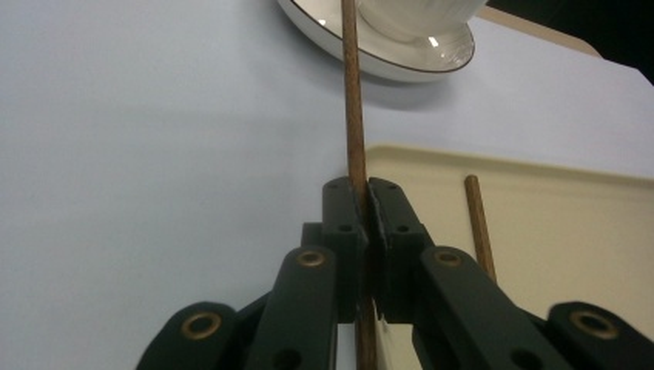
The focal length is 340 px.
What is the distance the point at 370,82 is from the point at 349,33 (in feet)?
0.307

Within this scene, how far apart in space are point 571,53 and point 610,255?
0.342m

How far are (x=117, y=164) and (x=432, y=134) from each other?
192 mm

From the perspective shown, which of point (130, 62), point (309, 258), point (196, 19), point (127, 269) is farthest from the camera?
point (196, 19)

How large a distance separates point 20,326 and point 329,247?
106 mm

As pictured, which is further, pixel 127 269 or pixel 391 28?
pixel 391 28

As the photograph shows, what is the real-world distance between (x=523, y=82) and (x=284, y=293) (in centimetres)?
37.5

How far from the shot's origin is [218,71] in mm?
194

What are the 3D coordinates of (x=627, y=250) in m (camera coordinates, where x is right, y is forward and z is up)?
(0.223, 0.247, -0.049)

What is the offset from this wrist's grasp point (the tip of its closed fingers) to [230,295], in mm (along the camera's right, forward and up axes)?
(-48, 19, -36)

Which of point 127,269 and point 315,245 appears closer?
point 315,245

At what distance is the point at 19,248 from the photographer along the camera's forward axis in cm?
11.6

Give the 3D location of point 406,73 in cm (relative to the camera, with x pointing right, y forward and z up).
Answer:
(5.3, 22.5, 7.5)

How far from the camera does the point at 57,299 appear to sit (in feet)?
0.368

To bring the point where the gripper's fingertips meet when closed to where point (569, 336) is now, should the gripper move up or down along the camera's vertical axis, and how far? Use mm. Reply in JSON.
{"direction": "down", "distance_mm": 17}

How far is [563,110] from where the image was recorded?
0.344m

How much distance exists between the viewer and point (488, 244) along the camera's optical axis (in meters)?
0.189

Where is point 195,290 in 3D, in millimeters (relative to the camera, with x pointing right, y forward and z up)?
(-51, 129, -41)

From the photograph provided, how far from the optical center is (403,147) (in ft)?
0.654

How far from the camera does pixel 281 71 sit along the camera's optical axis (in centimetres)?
21.5

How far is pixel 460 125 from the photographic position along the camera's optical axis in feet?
0.844

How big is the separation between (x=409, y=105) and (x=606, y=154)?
9.08 inches

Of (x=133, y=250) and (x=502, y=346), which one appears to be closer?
(x=502, y=346)

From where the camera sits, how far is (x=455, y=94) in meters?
0.279

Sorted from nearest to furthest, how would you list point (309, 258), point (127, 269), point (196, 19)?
1. point (309, 258)
2. point (127, 269)
3. point (196, 19)

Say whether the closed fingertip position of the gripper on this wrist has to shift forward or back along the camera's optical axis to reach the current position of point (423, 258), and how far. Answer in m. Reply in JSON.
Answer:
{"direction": "back", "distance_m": 0.043}

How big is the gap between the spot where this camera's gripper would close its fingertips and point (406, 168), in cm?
9.7
